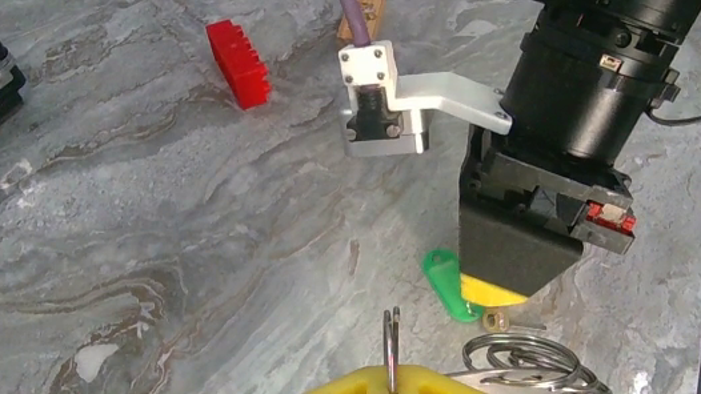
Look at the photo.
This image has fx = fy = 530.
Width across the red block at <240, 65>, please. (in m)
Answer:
0.027
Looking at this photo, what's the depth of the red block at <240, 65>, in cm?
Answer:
35.9
